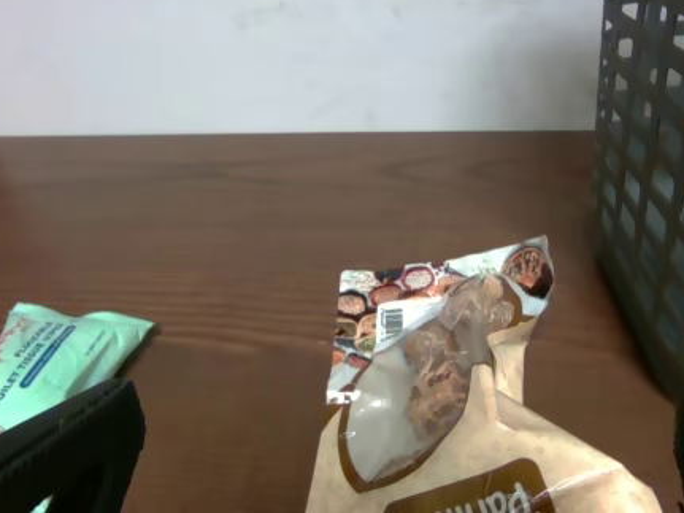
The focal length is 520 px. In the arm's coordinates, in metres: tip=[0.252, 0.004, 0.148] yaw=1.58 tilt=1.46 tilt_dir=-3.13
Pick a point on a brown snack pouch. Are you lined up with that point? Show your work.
Brown snack pouch: at (435, 443)
Going straight down, the gripper lands: below the image
Gap right in the image ≈ 0.019 m
Gap up in the image ≈ 0.077 m
Image right, in the arm's axes = (cos(yaw), sin(yaw)) = (cos(1.58), sin(1.58)) = (-0.009, 1.000)
Image up, in the arm's axes = (-sin(yaw), cos(yaw)) = (-1.000, -0.009)
Move = gap right × image right + gap up × image up = 0.019 × (-0.009, 1.000) + 0.077 × (-1.000, -0.009) = (-0.077, 0.018) m
New position = tip + move = (0.252, 0.004) + (-0.077, 0.018) = (0.175, 0.022) m
Length of the move = √((-0.077)² + 0.018²) = 0.079 m
Lined up (within 0.02 m)? 0.079 ≥ 0.02, so no
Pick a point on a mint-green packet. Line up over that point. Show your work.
Mint-green packet: at (57, 353)
Going straight down, the gripper lands: below the image
Gap right in the image ≈ -0.187 m
Gap up in the image ≈ 0.140 m
Image right, in the arm's axes = (cos(yaw), sin(yaw)) = (cos(1.58), sin(1.58)) = (-0.009, 1.000)
Image up, in the arm's axes = (-sin(yaw), cos(yaw)) = (-1.000, -0.009)
Move = gap right × image right + gap up × image up = -0.187 × (-0.009, 1.000) + 0.140 × (-1.000, -0.009) = (-0.138, -0.188) m
New position = tip + move = (0.252, 0.004) + (-0.138, -0.188) = (0.114, -0.184) m
Length of the move = √((-0.138)² + (-0.188)²) = 0.233 m
Lined up already (within 0.02 m)? 0.233 ≥ 0.02, so no
